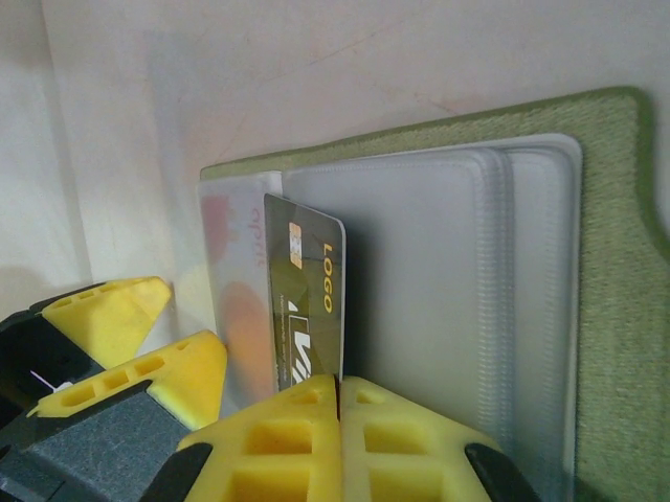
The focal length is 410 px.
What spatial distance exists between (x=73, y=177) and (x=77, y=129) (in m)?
0.12

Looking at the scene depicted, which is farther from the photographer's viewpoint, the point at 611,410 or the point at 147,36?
the point at 147,36

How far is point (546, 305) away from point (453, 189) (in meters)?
0.03

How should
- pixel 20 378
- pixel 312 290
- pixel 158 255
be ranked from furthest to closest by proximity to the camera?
pixel 158 255 → pixel 20 378 → pixel 312 290

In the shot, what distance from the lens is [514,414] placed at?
7.6 cm

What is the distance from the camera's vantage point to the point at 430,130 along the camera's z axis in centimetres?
8.2

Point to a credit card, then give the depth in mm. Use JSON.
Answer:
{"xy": [304, 293], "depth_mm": 112}

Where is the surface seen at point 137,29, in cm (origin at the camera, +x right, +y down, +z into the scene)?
(-10.6, -12.0, 22.1)

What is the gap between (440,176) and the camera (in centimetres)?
7.8

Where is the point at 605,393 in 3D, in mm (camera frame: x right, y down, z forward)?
(43, 23, 65)

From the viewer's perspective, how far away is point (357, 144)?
0.10m

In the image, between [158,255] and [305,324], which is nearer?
[305,324]

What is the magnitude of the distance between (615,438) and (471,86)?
6.4cm

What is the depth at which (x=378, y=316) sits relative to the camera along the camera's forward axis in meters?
0.10

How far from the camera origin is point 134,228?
30.7cm

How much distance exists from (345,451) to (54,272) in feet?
2.07

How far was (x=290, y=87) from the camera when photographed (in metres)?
0.12

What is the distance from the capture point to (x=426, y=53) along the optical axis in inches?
3.17
